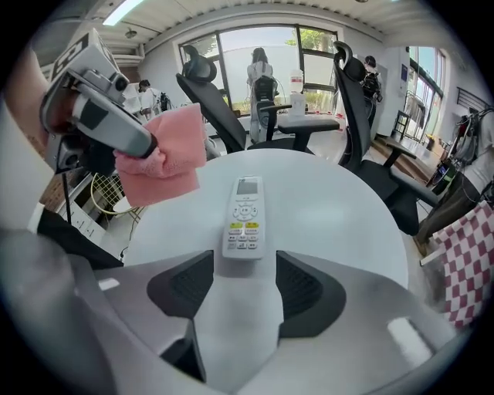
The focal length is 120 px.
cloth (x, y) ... (164, 158)
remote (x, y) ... (245, 218)
